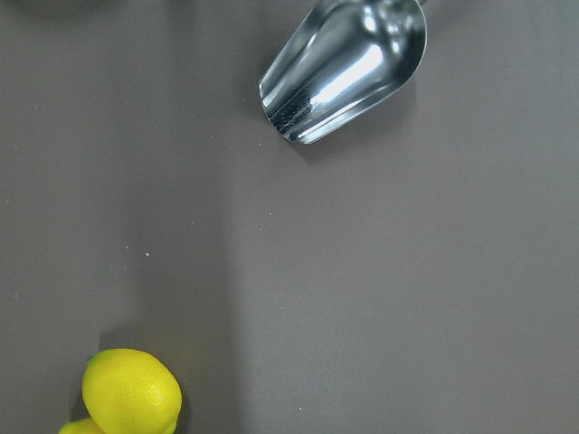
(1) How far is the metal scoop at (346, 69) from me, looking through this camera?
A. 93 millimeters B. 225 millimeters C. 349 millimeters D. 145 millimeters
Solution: C
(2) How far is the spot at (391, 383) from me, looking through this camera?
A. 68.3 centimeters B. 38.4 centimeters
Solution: B
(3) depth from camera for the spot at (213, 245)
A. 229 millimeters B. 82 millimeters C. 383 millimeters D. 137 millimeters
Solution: C
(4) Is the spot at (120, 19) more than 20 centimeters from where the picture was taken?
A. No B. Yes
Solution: B
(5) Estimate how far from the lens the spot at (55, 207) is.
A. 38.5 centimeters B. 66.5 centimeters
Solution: A
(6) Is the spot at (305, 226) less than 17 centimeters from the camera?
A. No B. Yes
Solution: A
